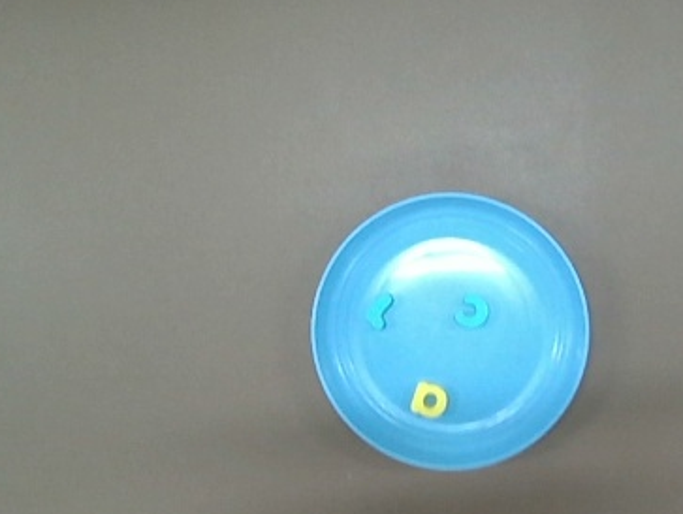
Query: How far is the spot at pixel (x=676, y=74) from me, looking through this camera?
Result: Around 50.6 cm.
Query: How much is the distance from the spot at pixel (x=633, y=473) to the spot at pixel (x=213, y=418)?
Result: Around 32.0 cm.
Query: Depth of the spot at pixel (x=535, y=138) from the viewer?
Result: Around 52.3 cm.
